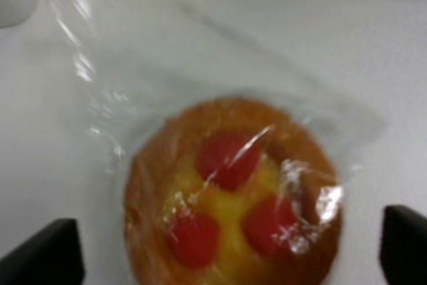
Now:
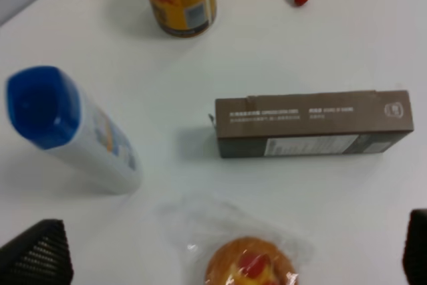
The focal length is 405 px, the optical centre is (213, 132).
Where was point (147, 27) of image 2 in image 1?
out of view
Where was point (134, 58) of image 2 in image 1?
out of view
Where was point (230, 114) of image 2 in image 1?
out of view
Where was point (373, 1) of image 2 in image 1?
out of view
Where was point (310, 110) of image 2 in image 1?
out of view
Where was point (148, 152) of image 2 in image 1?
out of view
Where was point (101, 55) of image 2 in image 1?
out of view
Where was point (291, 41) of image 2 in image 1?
out of view
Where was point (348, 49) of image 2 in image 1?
out of view
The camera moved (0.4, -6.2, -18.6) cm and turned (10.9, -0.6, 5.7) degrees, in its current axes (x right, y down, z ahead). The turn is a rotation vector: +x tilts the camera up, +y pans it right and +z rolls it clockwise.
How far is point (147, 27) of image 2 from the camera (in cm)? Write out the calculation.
Match in image 1: out of view, so can't triangulate
Depth by eye ≈ 40.4 cm
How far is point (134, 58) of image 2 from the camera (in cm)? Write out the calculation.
Match in image 1: out of view, so can't triangulate
Depth by eye ≈ 39.2 cm
